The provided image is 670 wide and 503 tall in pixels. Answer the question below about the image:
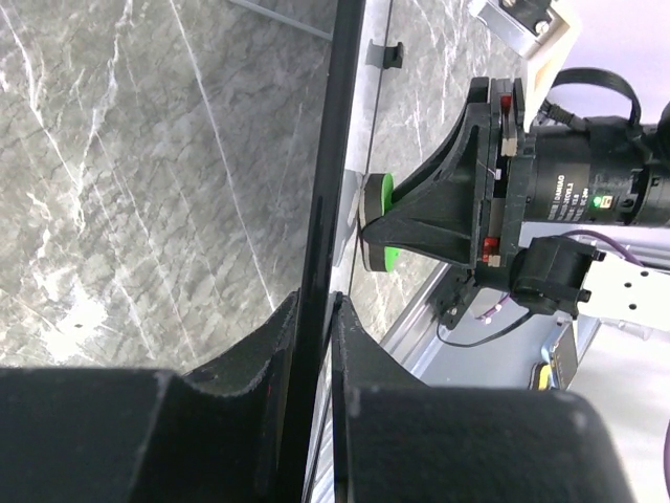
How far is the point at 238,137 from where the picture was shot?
326mm

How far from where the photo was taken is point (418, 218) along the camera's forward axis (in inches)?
10.23

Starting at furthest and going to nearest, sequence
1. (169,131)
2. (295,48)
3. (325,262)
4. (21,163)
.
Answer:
(295,48), (169,131), (21,163), (325,262)

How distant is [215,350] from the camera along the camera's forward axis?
1.138 feet

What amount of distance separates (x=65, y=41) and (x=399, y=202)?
0.23 meters

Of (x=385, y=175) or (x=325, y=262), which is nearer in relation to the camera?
(x=325, y=262)

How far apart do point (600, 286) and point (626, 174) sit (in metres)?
0.24

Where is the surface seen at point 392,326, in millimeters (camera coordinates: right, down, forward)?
(69, 86, 488)

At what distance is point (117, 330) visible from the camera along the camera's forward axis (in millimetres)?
295

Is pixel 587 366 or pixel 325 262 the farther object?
pixel 587 366

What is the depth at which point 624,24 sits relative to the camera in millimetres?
503

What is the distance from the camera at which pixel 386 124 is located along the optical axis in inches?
16.58

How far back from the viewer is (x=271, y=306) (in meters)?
0.37

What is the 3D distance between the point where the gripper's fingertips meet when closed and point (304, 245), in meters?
0.24

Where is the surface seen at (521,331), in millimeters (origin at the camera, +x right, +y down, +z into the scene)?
(321, 132, 694)

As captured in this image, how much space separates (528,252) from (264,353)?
0.45 metres

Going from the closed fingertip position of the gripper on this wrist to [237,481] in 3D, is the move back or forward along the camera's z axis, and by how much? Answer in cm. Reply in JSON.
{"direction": "back", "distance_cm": 10.4}

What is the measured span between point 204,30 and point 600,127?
0.27 m

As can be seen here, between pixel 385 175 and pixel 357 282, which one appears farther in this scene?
pixel 357 282

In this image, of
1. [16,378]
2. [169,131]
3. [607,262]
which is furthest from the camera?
[607,262]

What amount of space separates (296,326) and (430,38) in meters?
0.43

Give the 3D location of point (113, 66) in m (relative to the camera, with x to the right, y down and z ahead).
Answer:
(-0.143, -0.122, 0.264)

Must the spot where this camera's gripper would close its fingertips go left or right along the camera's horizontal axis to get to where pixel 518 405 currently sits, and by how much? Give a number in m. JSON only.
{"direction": "right", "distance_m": 0.021}

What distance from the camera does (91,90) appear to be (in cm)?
25.9

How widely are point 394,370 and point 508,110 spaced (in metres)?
0.17

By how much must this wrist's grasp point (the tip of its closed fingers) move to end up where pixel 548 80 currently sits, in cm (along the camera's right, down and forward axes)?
(10.6, -9.9, 4.0)

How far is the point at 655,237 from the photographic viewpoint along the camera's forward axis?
702mm
